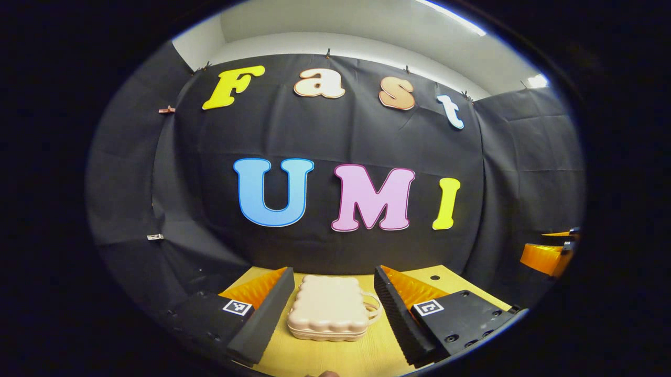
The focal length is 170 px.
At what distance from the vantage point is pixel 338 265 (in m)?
0.617

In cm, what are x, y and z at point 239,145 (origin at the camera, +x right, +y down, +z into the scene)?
(-36.3, -19.4, 52.3)

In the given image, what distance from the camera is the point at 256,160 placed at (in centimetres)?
53.6

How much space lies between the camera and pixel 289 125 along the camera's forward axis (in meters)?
0.541

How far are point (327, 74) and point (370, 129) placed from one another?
1.102 ft

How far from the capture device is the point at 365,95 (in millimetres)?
566

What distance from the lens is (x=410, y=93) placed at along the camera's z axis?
1.954ft

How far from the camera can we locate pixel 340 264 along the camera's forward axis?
0.617 metres

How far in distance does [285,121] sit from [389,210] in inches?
20.80

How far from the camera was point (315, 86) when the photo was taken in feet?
1.769

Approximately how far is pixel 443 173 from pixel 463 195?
180 mm

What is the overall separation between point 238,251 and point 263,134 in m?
0.528

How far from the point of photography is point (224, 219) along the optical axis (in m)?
0.547

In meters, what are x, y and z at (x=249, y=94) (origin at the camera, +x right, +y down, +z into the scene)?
(-0.362, -0.448, 0.505)

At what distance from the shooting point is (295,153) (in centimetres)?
55.5

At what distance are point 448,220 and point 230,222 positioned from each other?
928mm

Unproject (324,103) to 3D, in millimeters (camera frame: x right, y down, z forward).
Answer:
(-54, -373, 550)

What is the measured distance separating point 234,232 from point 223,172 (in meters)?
0.268
